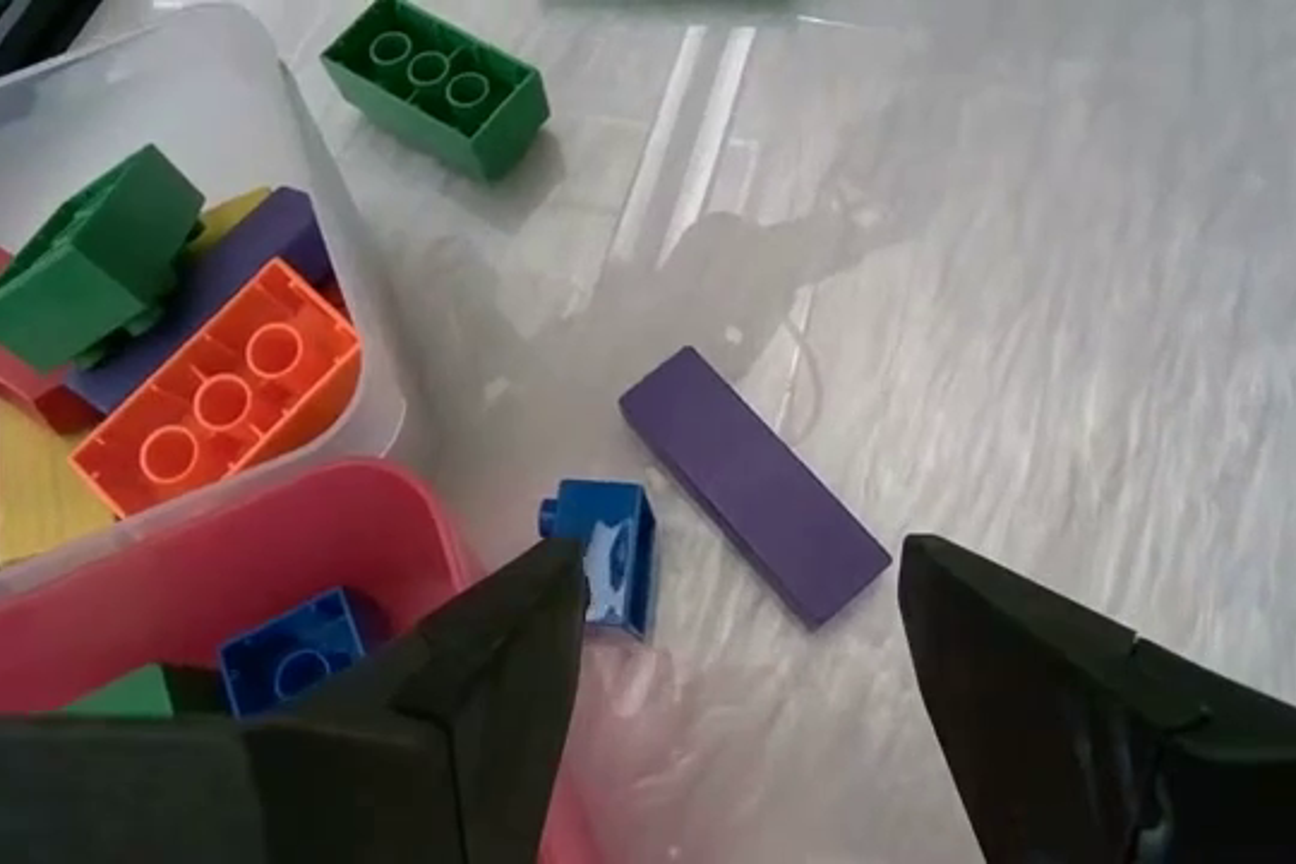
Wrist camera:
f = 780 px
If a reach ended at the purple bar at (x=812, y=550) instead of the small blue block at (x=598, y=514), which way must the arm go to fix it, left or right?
left
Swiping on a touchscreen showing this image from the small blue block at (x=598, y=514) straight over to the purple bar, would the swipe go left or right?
right
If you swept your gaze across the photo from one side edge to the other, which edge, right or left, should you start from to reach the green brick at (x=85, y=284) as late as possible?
right
